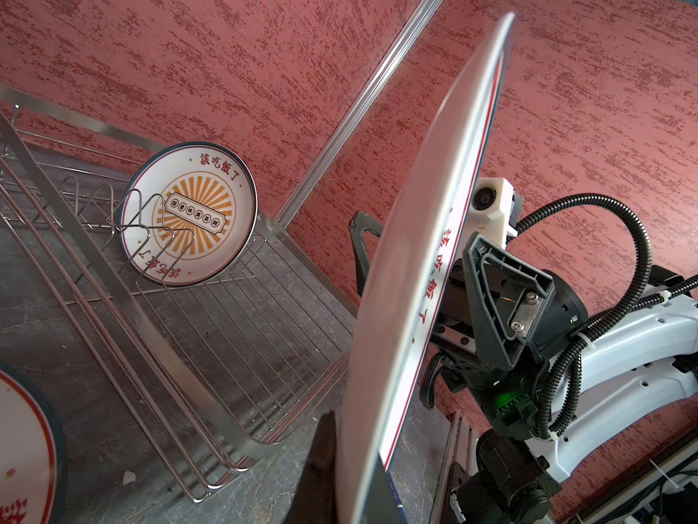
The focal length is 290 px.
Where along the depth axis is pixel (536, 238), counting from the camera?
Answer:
Close to 27.7 in.
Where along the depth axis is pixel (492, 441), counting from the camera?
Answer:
Close to 3.3 in.
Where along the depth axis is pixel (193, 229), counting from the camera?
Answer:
Close to 14.3 in.
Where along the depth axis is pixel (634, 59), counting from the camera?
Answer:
Close to 25.4 in.
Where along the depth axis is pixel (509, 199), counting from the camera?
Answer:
Close to 9.9 in.
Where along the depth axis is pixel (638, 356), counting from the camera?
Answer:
Close to 12.2 in.
